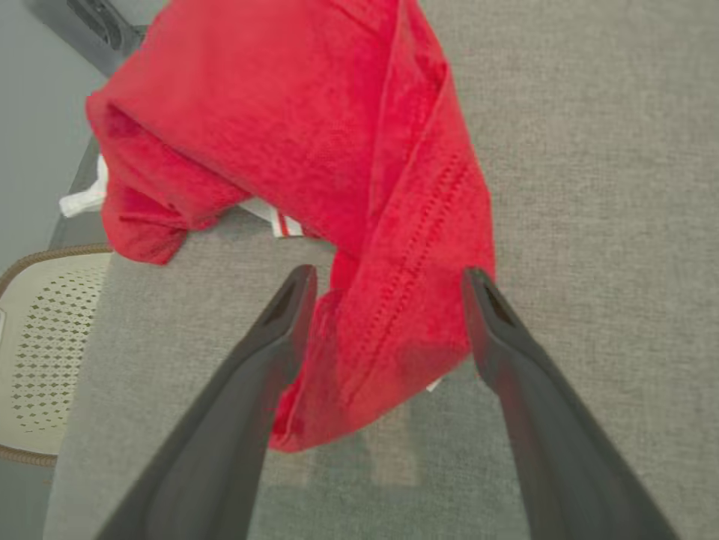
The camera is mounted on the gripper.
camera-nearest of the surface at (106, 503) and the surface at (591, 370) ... surface at (591, 370)
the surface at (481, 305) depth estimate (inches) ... 3
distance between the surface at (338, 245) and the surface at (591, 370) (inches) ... 4
